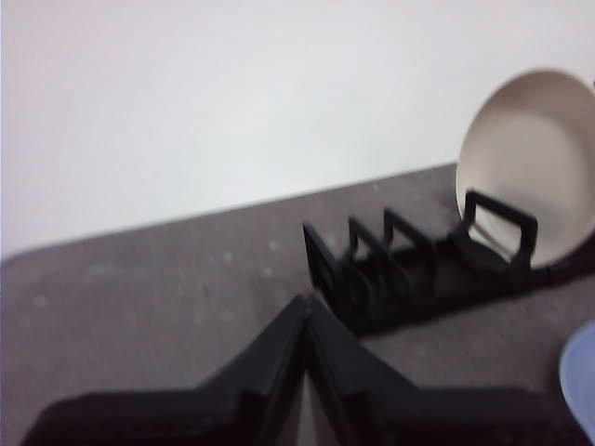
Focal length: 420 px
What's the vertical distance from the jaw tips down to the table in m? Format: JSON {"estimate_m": 0.183}
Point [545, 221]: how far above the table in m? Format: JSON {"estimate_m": 0.059}
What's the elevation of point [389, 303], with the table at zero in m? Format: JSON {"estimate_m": 0.019}
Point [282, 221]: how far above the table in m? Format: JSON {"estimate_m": 0.000}
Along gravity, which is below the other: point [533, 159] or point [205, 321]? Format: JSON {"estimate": "point [205, 321]"}
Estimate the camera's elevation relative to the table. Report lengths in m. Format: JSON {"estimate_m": 0.258}
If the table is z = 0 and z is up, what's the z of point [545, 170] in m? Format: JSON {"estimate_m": 0.103}
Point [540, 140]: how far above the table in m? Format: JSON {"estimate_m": 0.129}
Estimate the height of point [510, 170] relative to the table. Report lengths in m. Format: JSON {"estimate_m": 0.094}
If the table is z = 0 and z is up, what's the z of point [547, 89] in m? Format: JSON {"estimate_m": 0.180}
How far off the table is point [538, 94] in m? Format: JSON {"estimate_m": 0.174}
